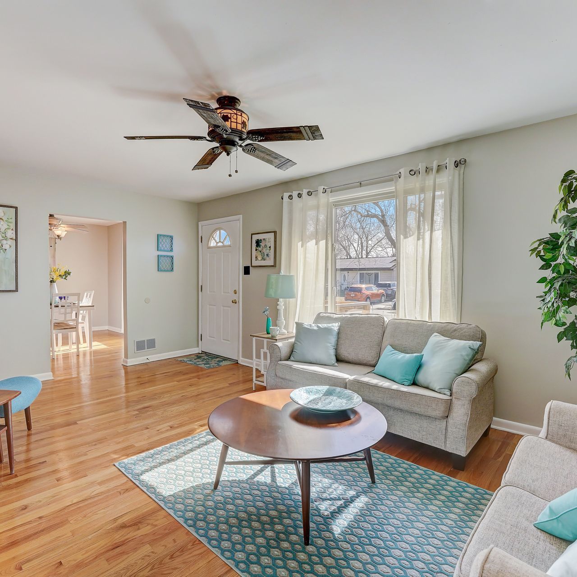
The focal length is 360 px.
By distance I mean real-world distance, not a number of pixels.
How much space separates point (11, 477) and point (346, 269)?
3.36 meters

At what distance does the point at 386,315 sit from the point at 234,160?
90.2 inches

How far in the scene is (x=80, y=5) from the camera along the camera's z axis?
1602 mm

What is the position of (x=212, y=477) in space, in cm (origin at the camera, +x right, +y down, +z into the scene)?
(-50, 124, 233)

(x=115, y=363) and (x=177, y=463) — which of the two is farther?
(x=115, y=363)

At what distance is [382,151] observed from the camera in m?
3.49

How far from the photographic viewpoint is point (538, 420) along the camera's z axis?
2.86m

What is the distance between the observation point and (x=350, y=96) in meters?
2.42

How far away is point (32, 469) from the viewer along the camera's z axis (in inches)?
95.0

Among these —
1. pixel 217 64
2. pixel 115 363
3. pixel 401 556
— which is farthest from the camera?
pixel 115 363

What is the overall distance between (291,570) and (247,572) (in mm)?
197

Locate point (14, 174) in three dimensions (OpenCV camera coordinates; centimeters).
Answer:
(-317, -132, 411)

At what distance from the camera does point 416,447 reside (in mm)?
2787

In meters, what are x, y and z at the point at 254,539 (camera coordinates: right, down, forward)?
(-0.17, 1.25, 1.78)

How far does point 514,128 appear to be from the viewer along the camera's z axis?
2922 millimetres

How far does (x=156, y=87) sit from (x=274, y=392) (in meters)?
2.22

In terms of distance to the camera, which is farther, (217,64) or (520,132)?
(520,132)

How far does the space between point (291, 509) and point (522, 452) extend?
1.23 meters

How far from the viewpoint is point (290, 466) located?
250 cm

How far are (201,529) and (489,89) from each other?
10.3ft

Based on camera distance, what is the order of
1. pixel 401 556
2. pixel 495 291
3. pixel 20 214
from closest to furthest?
1. pixel 401 556
2. pixel 495 291
3. pixel 20 214

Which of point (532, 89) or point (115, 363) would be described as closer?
point (532, 89)

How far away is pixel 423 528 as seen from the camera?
1860 mm
